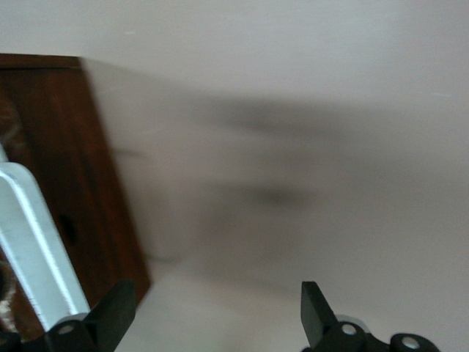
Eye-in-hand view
How much more must the gripper move forward for its fingers to be level with the white handle located at [33, 242]? Roughly is fine. -> approximately 8 cm
Quick one: lateral offset from the jaws to the white handle located at [33, 242]? Roughly is fine. -> 16 cm to the left
